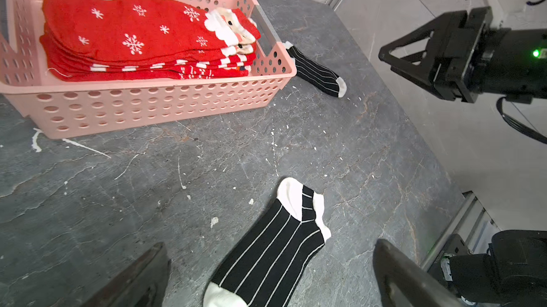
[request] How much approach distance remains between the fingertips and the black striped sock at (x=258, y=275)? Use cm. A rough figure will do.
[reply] 8 centimeters
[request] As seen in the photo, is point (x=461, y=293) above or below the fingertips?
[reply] Below
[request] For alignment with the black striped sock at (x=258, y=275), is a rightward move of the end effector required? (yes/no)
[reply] No
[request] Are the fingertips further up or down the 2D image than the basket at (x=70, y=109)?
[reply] Down
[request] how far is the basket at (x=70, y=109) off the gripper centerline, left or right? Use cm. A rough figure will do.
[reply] 17 centimeters to the left
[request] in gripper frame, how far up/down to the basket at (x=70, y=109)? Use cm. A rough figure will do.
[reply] 3 centimeters up
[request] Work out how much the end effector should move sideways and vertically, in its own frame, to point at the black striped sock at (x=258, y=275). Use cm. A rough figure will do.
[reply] 1 centimeter to the left, 14 centimeters down
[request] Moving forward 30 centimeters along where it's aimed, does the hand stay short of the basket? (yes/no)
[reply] No
